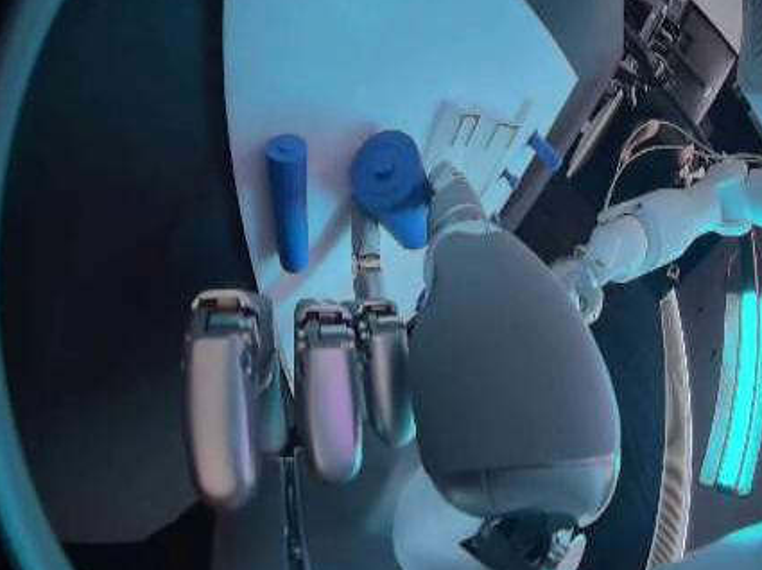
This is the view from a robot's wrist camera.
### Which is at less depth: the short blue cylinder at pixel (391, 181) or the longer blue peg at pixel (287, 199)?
the longer blue peg

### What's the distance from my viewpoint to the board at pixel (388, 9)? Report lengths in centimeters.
approx. 6.8 cm

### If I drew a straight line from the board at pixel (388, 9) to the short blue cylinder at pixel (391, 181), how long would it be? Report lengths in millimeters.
approx. 59 mm

